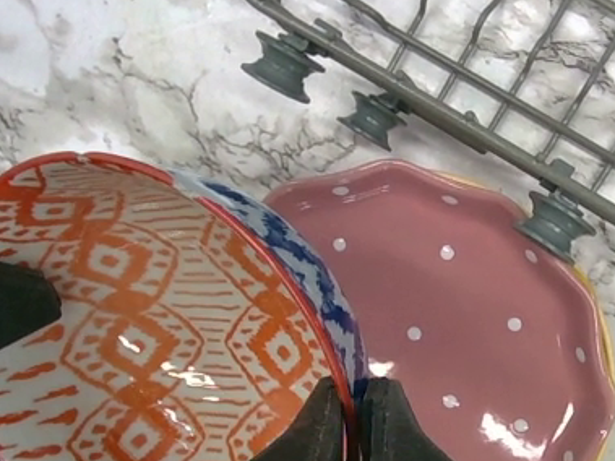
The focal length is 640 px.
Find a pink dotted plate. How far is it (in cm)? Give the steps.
Location: (489, 330)
Edges: (342, 173), (597, 459)
Span in pixels = sqrt((597 - 342)^2 + (459 - 173)^2) = 383 px
Actual span ≈ 16.3 cm
Depth = focal length * actual span / span in pixels = 640 * 16.3 / 383 = 27.2 cm
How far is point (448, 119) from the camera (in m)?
0.226
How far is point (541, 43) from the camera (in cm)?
29.4
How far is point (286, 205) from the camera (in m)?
0.281
